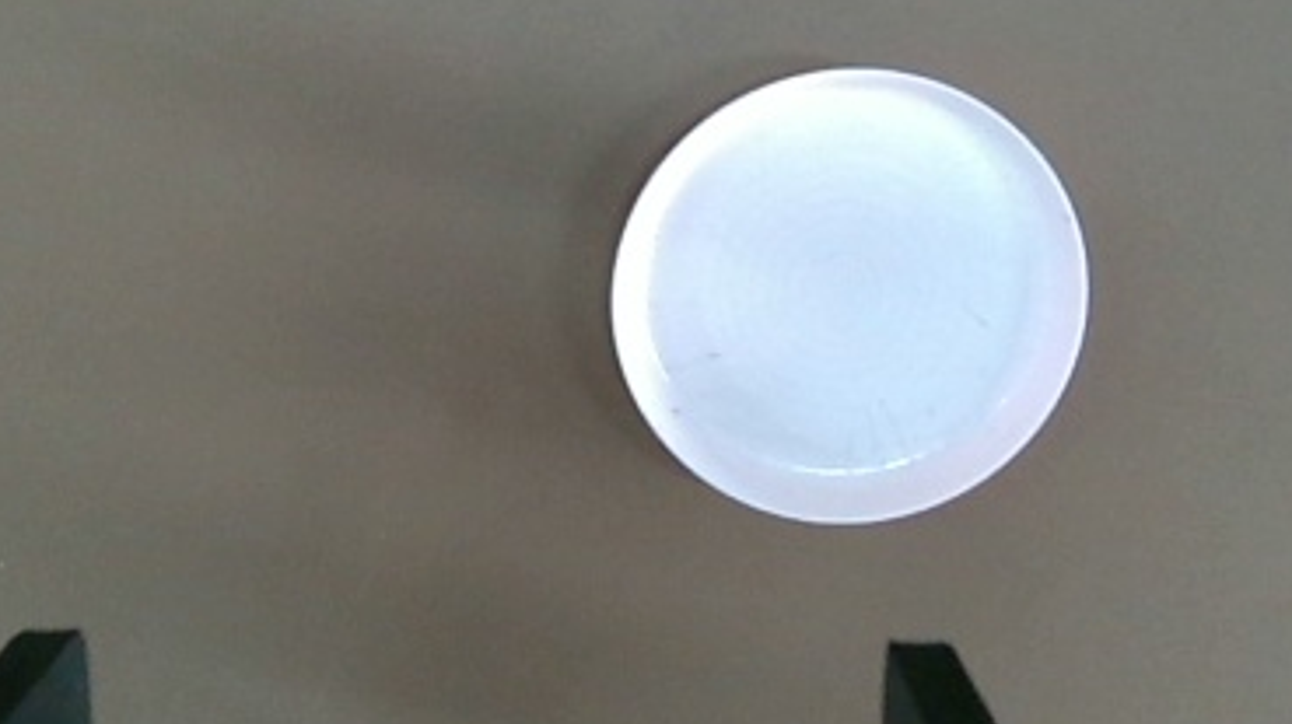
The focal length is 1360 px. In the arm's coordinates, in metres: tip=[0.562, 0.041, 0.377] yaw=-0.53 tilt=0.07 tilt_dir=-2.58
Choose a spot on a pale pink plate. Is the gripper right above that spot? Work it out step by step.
Pale pink plate: at (852, 292)
Going straight down, the gripper lands at: (584, 160)
Gap right in the image ≈ 0.107 m
Gap up in the image ≈ -0.053 m
Image right, in the arm's axes = (cos(yaw), sin(yaw)) = (cos(-0.53), sin(-0.53)) = (0.863, -0.506)
Image up, in the arm's axes = (-sin(yaw), cos(yaw)) = (0.506, 0.863)
Move = gap right * image right + gap up * image up = 0.107 * (0.863, -0.506) + (-0.053) * (0.506, 0.863) = (0.066, -0.100) m
Goal = tip + move = (0.562, 0.041) + (0.066, -0.100) = (0.628, -0.059) m
Distance to move = sqrt(0.066^2 + (-0.100)^2) = 0.120 m
Lined up (within 0.02 m)? 0.120 >= 0.02, so no
